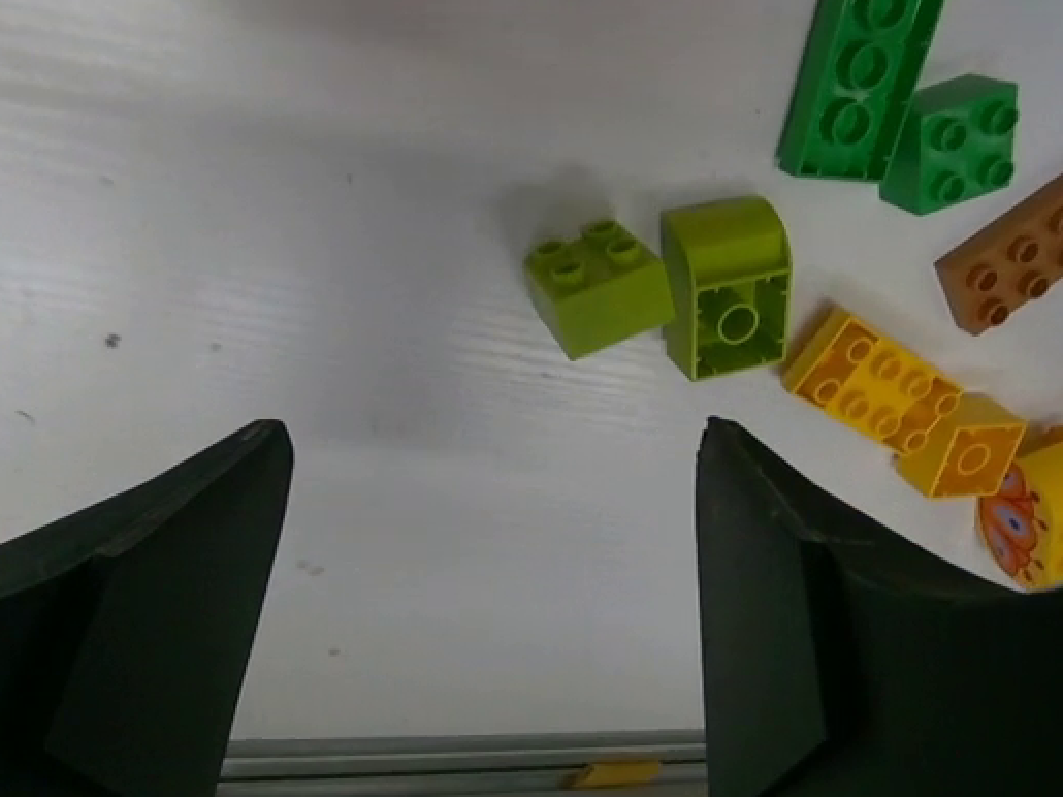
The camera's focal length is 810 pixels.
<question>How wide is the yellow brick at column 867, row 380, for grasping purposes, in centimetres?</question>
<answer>3.1</answer>
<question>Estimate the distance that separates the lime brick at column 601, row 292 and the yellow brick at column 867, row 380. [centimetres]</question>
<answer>11.2</answer>
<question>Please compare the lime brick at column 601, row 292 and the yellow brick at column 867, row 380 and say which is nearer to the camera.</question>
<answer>lime brick</answer>
